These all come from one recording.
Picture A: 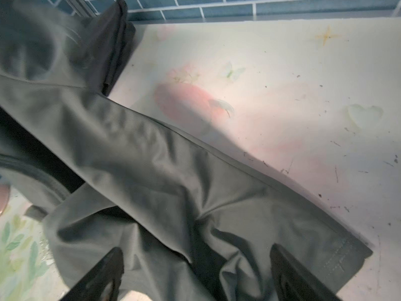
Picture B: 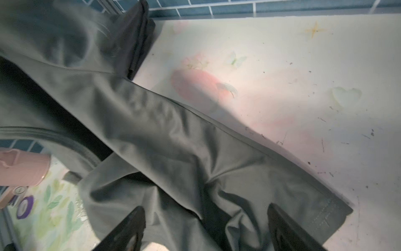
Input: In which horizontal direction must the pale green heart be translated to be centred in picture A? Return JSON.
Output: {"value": "left"}
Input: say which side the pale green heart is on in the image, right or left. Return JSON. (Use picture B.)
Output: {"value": "right"}
